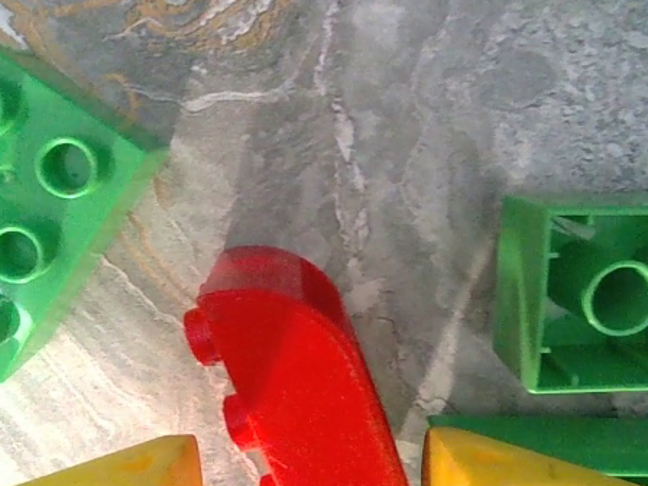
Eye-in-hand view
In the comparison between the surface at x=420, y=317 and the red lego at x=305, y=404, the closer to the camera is the red lego at x=305, y=404.
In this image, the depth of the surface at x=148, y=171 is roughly 9.9 centimetres.
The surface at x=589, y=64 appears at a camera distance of 10.8 centimetres.
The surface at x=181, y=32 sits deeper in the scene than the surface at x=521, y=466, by 2.6 centimetres.
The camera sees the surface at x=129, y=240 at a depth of 10.9 centimetres.
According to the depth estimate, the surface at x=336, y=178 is 10.9 centimetres from the camera.
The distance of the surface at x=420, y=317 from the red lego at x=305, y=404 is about 4.1 centimetres.
